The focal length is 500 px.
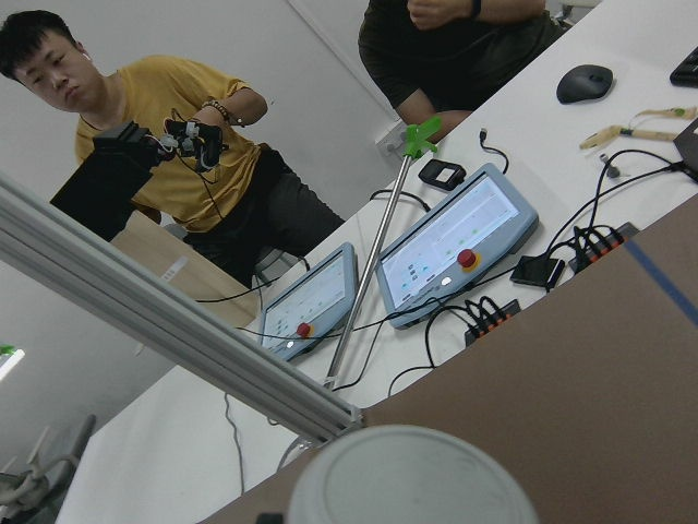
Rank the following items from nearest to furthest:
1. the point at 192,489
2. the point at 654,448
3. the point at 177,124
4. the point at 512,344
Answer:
the point at 654,448 < the point at 512,344 < the point at 192,489 < the point at 177,124

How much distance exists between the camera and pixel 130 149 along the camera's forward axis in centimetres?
107.0

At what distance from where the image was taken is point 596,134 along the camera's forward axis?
80.2 cm

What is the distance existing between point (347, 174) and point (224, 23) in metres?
0.878

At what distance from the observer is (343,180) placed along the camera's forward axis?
2.575 metres

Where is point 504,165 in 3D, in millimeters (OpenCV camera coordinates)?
(290, -179, 950)

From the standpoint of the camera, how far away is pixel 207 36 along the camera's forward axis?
213.5 cm

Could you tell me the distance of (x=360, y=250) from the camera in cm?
114.1

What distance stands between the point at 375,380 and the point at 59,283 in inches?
20.65

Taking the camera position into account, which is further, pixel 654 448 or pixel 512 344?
pixel 512 344

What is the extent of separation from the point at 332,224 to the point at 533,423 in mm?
1068

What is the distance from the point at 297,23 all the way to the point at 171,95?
2.885 ft

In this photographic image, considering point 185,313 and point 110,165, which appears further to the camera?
point 110,165

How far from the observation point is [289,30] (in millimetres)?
2151

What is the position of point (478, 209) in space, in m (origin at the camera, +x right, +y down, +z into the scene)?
(0.222, -0.089, 0.875)

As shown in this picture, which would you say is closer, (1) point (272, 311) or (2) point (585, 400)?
(2) point (585, 400)

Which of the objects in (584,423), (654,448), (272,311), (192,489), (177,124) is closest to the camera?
(654,448)

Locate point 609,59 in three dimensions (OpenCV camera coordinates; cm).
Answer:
(47.1, -36.5, 91.5)

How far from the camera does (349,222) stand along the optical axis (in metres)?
1.274

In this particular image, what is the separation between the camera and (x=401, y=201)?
44.83 inches

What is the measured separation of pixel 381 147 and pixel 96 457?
5.758ft

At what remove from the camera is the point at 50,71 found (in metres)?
1.307

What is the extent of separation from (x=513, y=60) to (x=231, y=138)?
848mm
